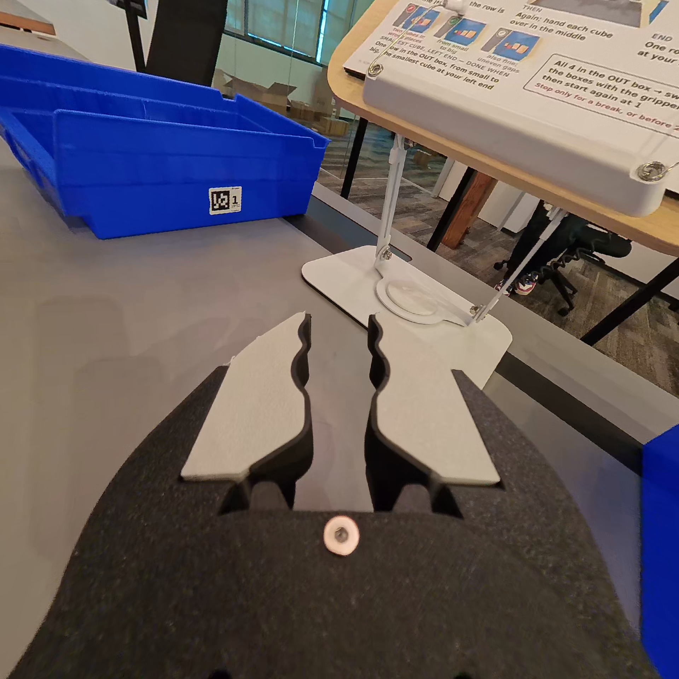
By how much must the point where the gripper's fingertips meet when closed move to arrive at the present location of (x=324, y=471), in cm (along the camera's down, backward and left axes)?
(9.1, -3.0, 1.0)

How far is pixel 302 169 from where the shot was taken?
0.373 metres

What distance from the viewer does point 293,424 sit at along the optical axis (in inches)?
2.88

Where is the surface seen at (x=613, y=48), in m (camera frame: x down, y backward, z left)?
(-0.190, -0.186, -0.178)

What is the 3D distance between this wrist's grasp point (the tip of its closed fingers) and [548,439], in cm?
22.2

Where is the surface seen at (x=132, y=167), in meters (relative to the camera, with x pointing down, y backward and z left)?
(-0.148, -0.245, 0.178)

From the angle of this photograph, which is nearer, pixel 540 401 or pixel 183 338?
pixel 183 338

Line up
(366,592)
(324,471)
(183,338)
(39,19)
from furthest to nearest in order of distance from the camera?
(39,19), (183,338), (324,471), (366,592)

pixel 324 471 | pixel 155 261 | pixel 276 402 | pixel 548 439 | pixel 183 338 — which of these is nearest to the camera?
pixel 276 402

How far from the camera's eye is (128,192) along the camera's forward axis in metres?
0.257

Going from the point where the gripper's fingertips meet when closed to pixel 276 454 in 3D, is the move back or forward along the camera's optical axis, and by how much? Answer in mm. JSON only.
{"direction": "back", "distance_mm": 77}

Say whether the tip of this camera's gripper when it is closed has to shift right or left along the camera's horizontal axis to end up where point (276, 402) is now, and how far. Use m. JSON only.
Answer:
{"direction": "left", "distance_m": 0.018}

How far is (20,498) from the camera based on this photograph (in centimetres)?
13.0

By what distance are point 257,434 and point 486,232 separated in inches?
147.52

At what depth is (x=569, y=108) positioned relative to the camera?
0.183 m

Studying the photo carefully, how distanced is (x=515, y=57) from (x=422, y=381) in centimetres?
26.3

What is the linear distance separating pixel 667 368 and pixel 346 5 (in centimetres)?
676.3

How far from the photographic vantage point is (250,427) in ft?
0.238

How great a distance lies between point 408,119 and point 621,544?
0.335 metres

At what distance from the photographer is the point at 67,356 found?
18.2 cm

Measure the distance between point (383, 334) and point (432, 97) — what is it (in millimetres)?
190

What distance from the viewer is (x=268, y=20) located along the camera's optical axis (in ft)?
14.191

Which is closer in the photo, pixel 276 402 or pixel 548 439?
pixel 276 402

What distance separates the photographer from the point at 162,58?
104.8 centimetres

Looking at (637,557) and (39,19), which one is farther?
(39,19)

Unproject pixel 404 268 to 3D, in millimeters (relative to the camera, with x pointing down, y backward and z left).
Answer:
(-97, -387, -88)

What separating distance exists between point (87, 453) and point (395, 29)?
378 mm
